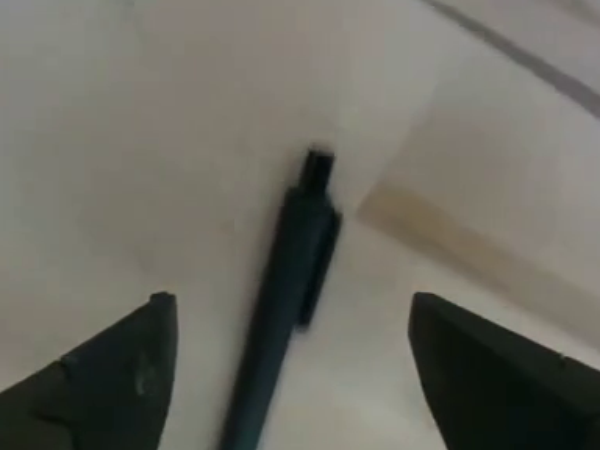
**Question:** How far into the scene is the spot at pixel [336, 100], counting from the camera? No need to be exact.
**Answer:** 0.11 metres

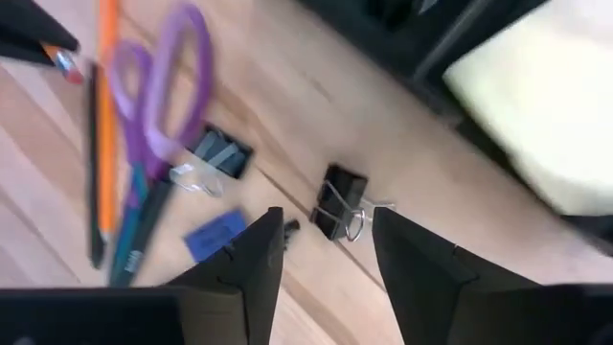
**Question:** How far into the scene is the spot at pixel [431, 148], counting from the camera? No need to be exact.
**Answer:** 0.15 metres

